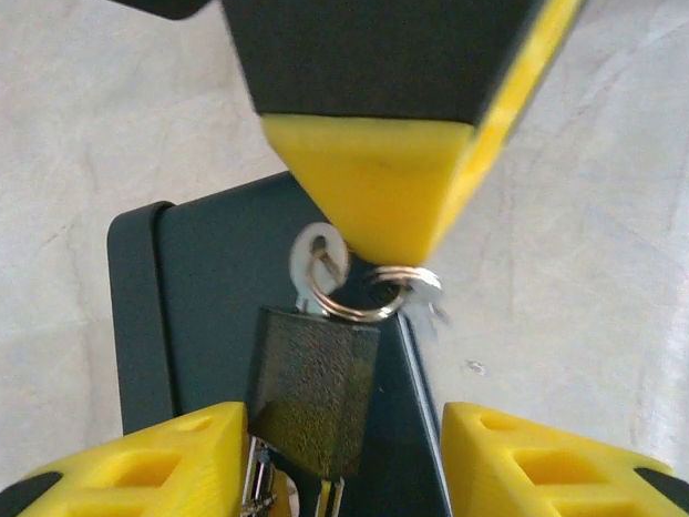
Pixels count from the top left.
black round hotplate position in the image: not in view
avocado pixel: no avocado in view
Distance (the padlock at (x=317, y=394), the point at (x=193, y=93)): 265 mm
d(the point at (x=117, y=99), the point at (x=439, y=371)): 282 mm
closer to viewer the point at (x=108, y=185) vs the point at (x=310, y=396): the point at (x=310, y=396)
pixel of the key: (x=317, y=259)
